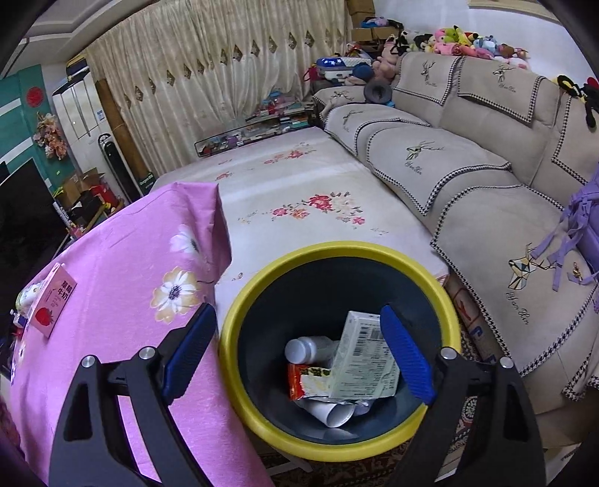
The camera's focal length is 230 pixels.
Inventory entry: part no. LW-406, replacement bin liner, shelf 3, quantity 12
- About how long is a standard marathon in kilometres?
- About 42 kilometres
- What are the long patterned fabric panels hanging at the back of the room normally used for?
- Covering a window and blocking light
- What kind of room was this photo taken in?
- It looks like a lived-in living room with a sofa and curtains.
- Could you work out the distance between the bin at (339, 259) and the white carton at (363, 362) (metres)?
- approx 0.13 m
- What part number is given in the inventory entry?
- The part number is LW-406.
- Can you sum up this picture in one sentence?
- A gripper is held over a round bin with a yellow rim and some discarded packaging inside, in a living room with a long sofa and cloth-covered tables.
